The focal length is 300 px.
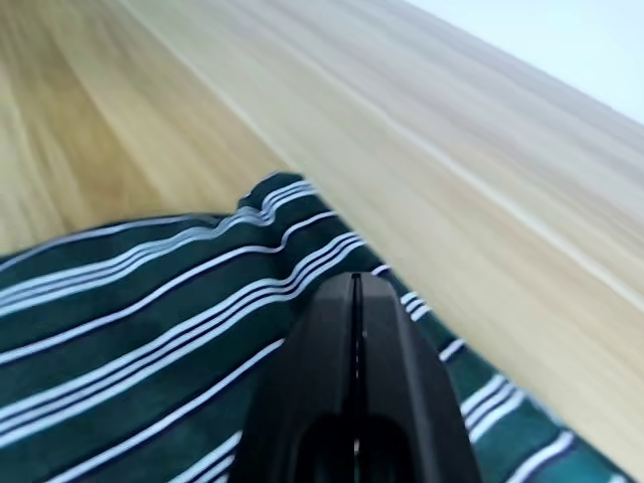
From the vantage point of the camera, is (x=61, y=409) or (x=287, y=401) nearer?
(x=287, y=401)

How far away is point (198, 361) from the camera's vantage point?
0.124 m

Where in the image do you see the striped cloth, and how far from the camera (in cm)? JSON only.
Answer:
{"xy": [150, 331], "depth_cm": 12.5}

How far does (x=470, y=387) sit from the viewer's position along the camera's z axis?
0.127 m

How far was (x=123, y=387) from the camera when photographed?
0.110m

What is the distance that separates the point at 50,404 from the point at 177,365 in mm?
41

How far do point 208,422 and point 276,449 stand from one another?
3.07 inches

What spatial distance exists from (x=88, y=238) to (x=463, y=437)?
164mm

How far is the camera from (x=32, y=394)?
0.345ft

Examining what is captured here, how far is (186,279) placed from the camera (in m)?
0.139

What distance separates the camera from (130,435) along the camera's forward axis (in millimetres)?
102

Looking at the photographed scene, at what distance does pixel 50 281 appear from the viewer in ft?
0.407

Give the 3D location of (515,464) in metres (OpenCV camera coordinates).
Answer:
(0.069, 0.076, 0.113)

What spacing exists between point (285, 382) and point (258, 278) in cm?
8.6

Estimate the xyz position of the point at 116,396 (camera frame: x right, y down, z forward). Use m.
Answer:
(-0.075, 0.049, 0.108)

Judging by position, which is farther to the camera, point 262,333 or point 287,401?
point 262,333

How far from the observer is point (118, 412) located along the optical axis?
0.105 m

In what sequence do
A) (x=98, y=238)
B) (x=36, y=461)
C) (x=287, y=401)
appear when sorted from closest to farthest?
(x=287, y=401), (x=36, y=461), (x=98, y=238)
